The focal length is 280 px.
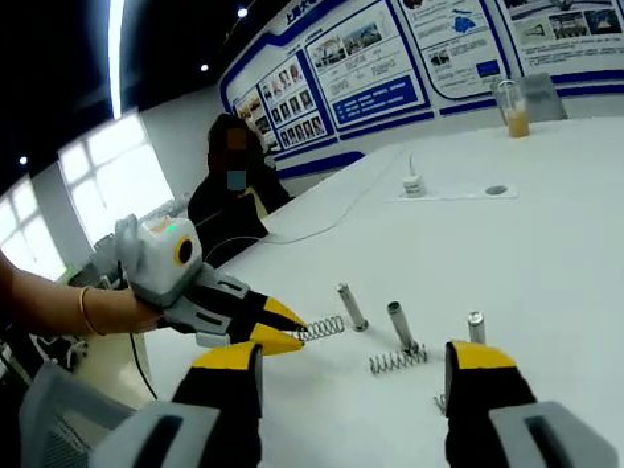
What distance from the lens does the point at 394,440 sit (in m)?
0.156

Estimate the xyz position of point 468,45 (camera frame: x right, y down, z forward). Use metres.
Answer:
(1.103, -1.390, 1.450)

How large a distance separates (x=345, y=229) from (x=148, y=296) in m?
0.398

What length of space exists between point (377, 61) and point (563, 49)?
161.5cm

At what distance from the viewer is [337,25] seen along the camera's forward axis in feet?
6.987

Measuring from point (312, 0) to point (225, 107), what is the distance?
9.446 ft

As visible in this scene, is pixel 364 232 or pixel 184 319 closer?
pixel 184 319

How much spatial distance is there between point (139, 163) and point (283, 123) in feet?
8.412

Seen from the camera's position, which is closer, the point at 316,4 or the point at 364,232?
the point at 364,232

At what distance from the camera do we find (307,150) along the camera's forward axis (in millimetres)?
3509

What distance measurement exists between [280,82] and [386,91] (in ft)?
5.126

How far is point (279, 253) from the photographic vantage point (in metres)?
0.586

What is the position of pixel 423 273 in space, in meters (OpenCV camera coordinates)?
(0.135, 0.050, 0.320)

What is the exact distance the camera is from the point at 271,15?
258.9 cm

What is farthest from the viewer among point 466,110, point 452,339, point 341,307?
point 466,110

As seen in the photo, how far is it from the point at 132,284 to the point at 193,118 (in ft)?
16.413

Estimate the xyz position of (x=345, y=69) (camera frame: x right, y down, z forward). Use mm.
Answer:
(286, -1625, 2392)

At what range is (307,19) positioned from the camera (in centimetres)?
231.2

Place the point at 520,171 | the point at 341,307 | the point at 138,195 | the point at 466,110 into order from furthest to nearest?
the point at 138,195
the point at 466,110
the point at 520,171
the point at 341,307

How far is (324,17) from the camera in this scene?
7.100 feet

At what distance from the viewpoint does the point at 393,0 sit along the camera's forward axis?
5.284ft

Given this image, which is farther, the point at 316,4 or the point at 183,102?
the point at 183,102

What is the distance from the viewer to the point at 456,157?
2.149ft
